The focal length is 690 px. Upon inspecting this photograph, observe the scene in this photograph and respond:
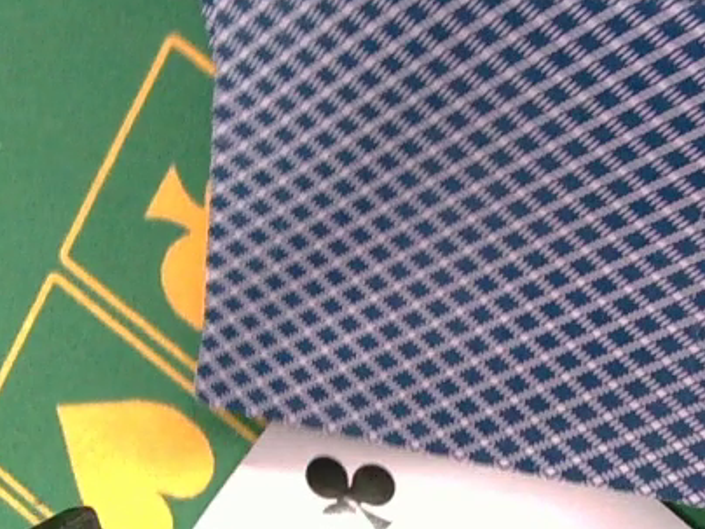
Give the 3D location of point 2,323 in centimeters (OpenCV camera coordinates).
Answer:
(-6.1, 1.1, 12.7)

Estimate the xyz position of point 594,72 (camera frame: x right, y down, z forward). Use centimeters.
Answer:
(3.0, -2.4, 8.3)

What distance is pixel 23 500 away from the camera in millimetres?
133

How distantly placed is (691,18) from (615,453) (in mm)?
55

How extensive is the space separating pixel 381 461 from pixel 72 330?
5.8cm

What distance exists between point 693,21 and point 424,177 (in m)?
0.04

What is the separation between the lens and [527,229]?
0.287 ft

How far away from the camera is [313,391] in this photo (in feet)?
0.33

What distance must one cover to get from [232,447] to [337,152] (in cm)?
5.3

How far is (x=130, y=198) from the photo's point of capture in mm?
114

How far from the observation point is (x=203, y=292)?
0.11 meters

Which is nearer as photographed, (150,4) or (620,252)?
(620,252)

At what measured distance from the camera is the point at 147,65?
0.11 meters

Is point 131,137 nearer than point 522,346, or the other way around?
point 522,346

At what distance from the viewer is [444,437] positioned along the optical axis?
0.306 ft

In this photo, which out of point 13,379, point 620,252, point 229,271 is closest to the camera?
point 620,252

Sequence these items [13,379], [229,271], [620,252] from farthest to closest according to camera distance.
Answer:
[13,379]
[229,271]
[620,252]

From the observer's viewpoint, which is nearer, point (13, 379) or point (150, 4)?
point (150, 4)

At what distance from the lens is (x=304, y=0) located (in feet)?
0.31

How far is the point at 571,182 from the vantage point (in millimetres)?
85

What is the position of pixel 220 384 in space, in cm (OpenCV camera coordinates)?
(-2.0, 1.8, 10.5)

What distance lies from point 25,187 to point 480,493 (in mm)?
89
